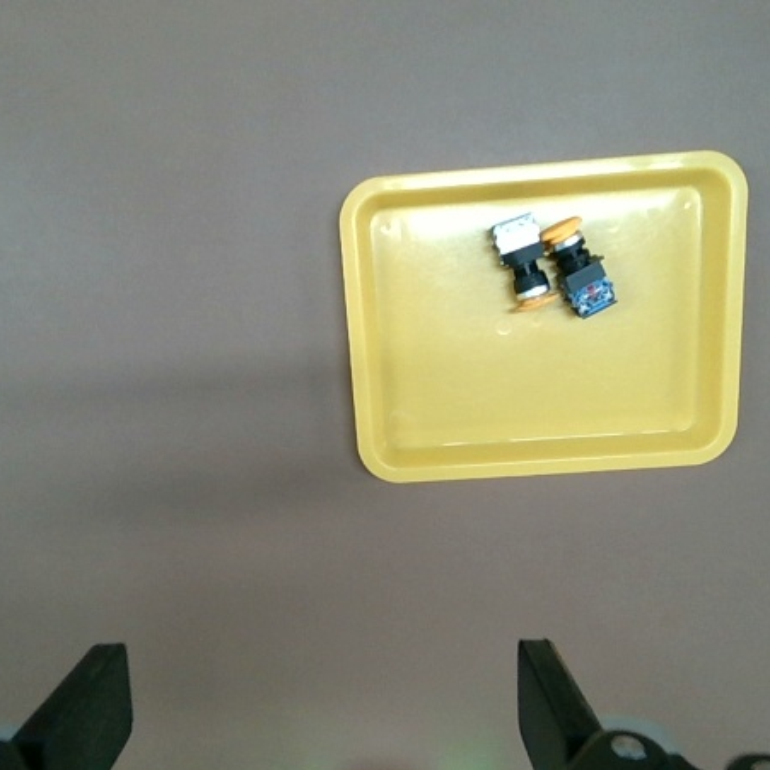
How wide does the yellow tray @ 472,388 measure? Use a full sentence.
Side to side, the width of the yellow tray @ 472,388 is about 331 millimetres.
